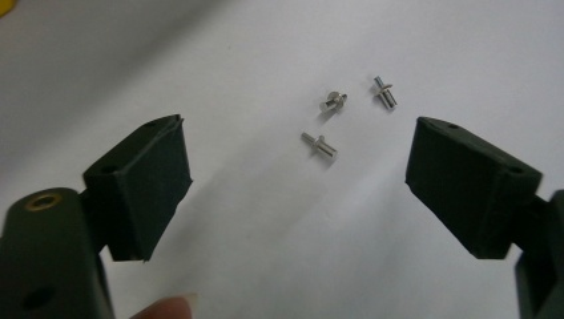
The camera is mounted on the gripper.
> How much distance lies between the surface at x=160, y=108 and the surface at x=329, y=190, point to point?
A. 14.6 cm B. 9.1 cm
B
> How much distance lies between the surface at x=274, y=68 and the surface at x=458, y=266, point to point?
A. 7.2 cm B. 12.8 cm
B
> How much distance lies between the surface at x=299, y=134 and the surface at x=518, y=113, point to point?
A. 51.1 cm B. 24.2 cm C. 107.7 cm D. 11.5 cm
D
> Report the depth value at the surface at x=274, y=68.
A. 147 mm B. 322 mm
A
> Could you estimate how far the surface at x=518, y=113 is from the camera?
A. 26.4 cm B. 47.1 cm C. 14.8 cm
C
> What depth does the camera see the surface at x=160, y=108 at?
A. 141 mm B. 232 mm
A
